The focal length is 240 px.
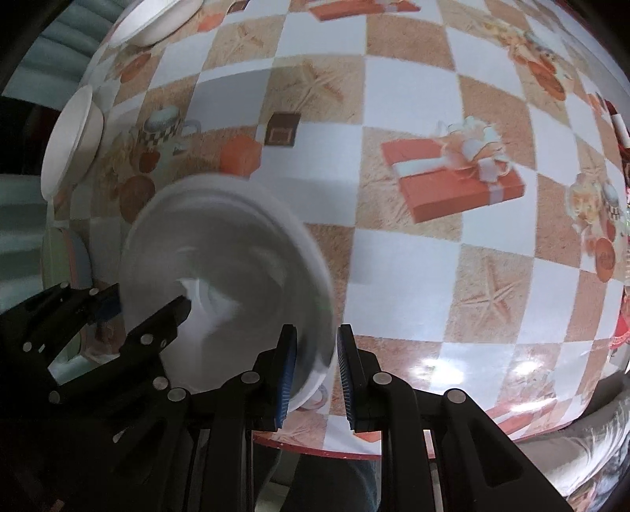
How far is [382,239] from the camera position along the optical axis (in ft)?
0.429

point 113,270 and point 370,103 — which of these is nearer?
point 370,103

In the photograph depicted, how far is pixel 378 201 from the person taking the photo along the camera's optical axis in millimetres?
128

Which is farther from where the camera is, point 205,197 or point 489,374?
point 489,374

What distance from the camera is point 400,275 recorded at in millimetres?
132

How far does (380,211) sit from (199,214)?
0.098 meters

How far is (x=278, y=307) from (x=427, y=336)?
92 mm

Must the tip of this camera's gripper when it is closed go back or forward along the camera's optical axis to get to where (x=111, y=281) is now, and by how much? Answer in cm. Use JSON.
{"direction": "forward", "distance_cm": 3.7}

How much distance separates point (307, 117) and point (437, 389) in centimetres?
19.7

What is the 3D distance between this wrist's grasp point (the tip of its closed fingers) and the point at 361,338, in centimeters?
3.0

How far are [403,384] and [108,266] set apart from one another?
0.242 m

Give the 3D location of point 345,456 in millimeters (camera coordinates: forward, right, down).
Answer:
(159, 25, 163)

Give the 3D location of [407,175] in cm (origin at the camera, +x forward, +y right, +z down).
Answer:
(12.3, 5.1, -5.0)

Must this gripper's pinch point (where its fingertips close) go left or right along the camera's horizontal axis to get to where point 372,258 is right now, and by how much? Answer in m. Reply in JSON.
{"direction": "right", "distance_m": 0.030}

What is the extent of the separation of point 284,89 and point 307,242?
0.104m

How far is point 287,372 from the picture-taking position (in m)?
0.086

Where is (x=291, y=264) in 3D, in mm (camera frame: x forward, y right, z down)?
(122, -12, 0)

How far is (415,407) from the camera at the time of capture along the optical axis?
60mm

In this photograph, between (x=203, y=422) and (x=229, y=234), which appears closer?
(x=203, y=422)

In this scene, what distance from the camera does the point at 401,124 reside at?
0.118 metres

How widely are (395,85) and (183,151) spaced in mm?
147

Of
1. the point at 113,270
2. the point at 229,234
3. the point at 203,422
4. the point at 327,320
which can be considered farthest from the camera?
the point at 113,270

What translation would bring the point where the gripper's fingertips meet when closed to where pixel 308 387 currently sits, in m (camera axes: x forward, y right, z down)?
(-0.011, -0.005, 0.029)

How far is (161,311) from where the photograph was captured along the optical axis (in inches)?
4.44

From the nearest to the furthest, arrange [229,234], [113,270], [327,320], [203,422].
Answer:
[203,422] < [327,320] < [229,234] < [113,270]

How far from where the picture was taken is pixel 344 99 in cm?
12.0

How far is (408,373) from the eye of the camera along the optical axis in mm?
140
